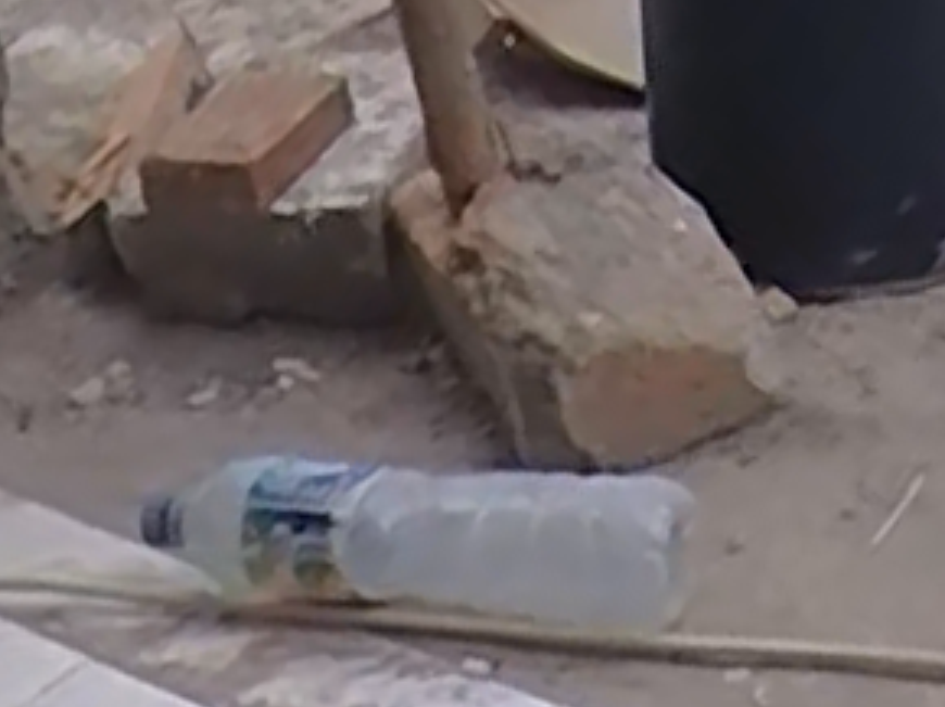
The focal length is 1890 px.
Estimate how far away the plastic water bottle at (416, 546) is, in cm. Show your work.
Edge pixels: (139, 512), (686, 557)
True size ~ 31.0 cm
Size in the image = sqrt((686 - 139)**2 + (557 - 512)**2) = 549 px
Distance = focal length * true size / size in the image = 1890 * 31.0 / 549 = 106.7 cm
